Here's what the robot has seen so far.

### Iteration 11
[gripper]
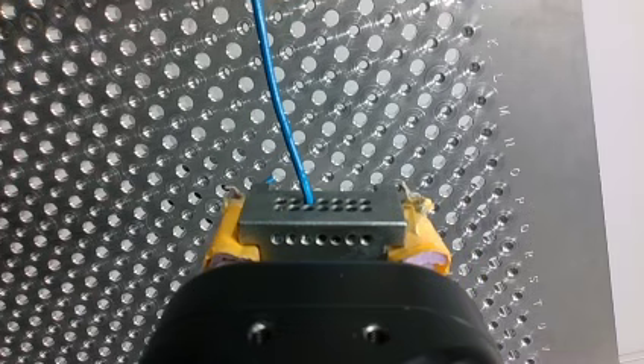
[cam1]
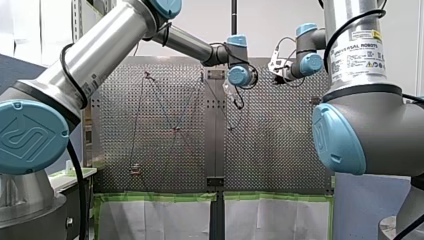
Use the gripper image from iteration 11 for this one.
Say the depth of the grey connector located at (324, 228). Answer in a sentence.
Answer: Judging by eye, the grey connector located at (324, 228) is 120mm from the camera.
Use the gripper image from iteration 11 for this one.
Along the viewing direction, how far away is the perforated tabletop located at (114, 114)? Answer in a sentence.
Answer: The z-distance from the camera to the perforated tabletop located at (114, 114) is 287mm.

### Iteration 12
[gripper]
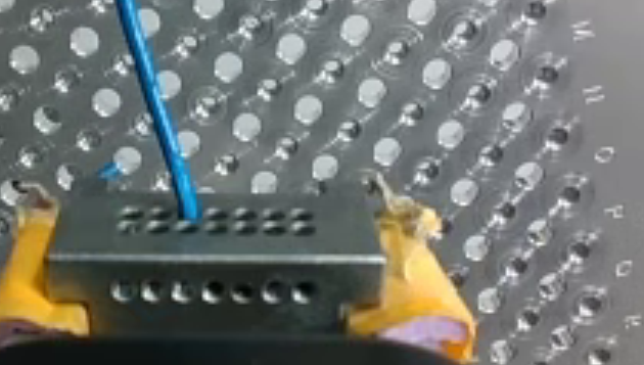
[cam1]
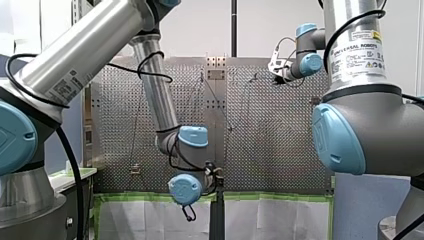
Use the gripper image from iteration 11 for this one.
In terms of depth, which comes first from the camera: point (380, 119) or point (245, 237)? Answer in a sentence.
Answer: Between point (245, 237) and point (380, 119), the nearer to the camera turns out to be point (245, 237).
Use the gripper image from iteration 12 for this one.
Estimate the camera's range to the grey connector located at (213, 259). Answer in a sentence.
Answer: The depth at the grey connector located at (213, 259) is 117mm.
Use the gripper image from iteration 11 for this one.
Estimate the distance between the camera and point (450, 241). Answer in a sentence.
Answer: Point (450, 241) sits 304mm from the camera.
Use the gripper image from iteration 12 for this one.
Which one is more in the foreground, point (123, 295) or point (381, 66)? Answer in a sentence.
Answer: Comparing point (123, 295) and point (381, 66), the smaller distance from the camera belongs to point (123, 295).
